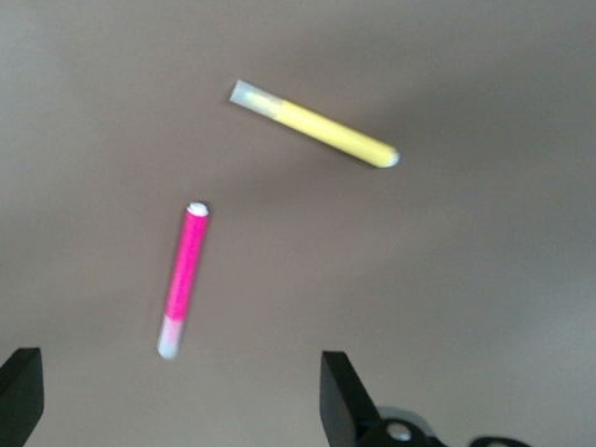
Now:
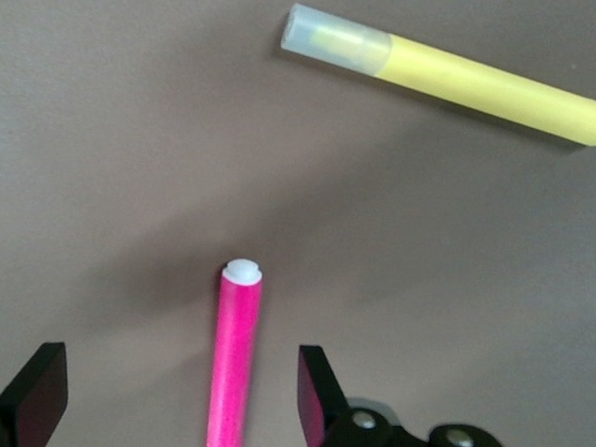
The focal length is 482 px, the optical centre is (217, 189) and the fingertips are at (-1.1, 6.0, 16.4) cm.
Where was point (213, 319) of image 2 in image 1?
[179, 232]
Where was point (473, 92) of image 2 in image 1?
[320, 133]
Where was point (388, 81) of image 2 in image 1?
[279, 122]
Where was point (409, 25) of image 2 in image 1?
[294, 95]
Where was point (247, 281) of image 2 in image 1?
[200, 214]
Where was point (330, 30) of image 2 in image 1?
[253, 95]
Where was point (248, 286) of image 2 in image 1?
[201, 216]
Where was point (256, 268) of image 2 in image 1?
[205, 208]
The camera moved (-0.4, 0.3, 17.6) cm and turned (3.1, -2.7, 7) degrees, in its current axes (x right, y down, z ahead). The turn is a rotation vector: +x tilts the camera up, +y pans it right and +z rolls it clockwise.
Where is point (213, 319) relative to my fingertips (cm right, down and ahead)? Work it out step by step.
In image 1: (179, 232)
Lens distortion: small
Without the rotation = (179, 232) rotated by (-3.1, 2.7, -7) degrees = (209, 261)
Disparity in y = 261 - 319 = -58 px
Pixels from centre = 261 - 189 = 72 px
Depth = (focal length × move down - pixels from centre × move ahead) / disparity = (482 × 0.3 - 72 × 17.6) / (-58) = (144.6 - 1267.2) / (-58) = -1122.6 / (-58) = 19.4 cm
Right of the camera = (x - centre x) × depth / focal length = (213 - 217) × 19.4 / 482 = -0.2 cm
Down from the camera = (y - centre y) × depth / focal length = (319 - 189) × 19.4 / 482 = 5.2 cm
From the fingertips = (right, down, depth) - fingertips = (-0.2, 5.2, 19.4) - (-1.1, 6.0, 16.4) = (0.9, -0.8, 3.0) cm
If I closed now, would that point be between the fingertips? no
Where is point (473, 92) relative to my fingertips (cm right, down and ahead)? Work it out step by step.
In image 1: (320, 133)
Lens distortion: small
Without the rotation = (320, 133) rotated by (-3.1, 2.7, -7) degrees = (337, 145)
Disparity in x = 337 - 473 = -136 px
Pixels from centre = 337 - 217 = 120 px
Depth = (focal length × move right - pixels from centre × move ahead) / disparity = (482 × (-0.4) - 120 × 17.6) / (-136) = (-192.8 - 2112) / (-136) = -2304.8 / (-136) = 16.9 cm
Right of the camera = (x - centre x) × depth / focal length = (473 - 217) × 16.9 / 482 = 9.0 cm
Down from the camera = (y - centre y) × depth / focal length = (92 - 189) × 16.9 / 482 = -3.4 cm
From the fingertips = (right, down, depth) - fingertips = (9.0, -3.4, 16.9) - (-1.1, 6.0, 16.4) = (10.1, -9.4, 0.5) cm
If I closed now, would that point be between the fingertips? no
